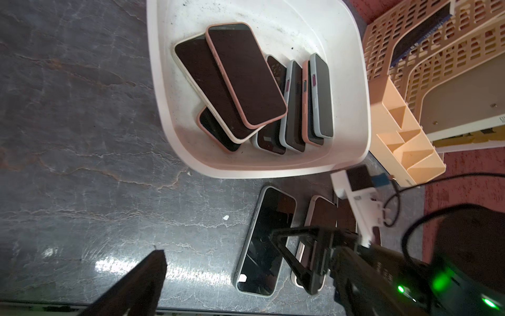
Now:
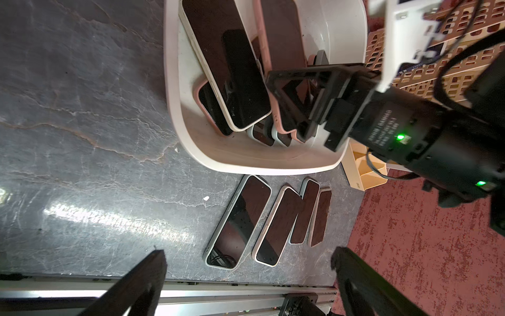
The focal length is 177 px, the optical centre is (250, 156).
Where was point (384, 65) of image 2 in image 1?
moved
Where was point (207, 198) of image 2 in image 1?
[226, 217]
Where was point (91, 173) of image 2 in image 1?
[117, 204]
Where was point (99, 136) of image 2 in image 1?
[122, 172]
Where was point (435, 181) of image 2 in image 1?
moved
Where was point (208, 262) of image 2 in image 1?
[240, 288]
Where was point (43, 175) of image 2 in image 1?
[81, 210]
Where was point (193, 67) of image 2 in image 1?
[193, 99]
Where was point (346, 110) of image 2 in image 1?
moved
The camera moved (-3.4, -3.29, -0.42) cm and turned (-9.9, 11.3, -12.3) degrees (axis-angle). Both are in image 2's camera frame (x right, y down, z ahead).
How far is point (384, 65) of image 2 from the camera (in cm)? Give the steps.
In image 1: it moved, so can't triangulate
Depth ≈ 15.3 cm
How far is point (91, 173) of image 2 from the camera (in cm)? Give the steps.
In image 1: (117, 204)
Lens distortion: small
Corrected for the turn = (117, 204) rotated by (9.9, -11.3, 12.3) degrees = (50, 140)
Disparity in x = 50 - 91 = -41 px
Pixels from centre = 50 - 250 = -200 px
Depth = (focal length · move right - pixels from centre · move ahead) / disparity = (177 · (-3.4) - (-200) · (-0.42)) / (-41) = (-601.8 - 84) / (-41) = -685.8 / (-41) = 16.7 cm
